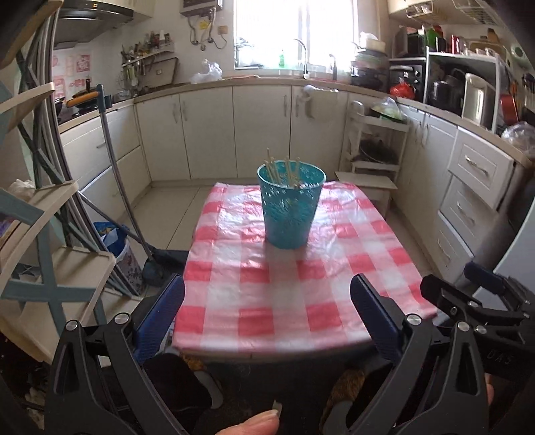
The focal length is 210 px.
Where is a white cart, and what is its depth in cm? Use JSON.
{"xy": [381, 122], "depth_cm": 95.6}
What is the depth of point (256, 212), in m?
0.56
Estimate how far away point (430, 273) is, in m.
0.82
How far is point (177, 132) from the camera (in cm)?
128.9
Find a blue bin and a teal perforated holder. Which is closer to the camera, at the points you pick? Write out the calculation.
Blue bin: pixel (114, 238), depth ≈ 57.3 cm
Teal perforated holder: pixel (290, 207), depth ≈ 38.1 cm
Compare the depths: 38.1 < 57.3
Closer to the camera: teal perforated holder
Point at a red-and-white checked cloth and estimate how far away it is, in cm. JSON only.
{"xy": [288, 294], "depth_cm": 35.7}
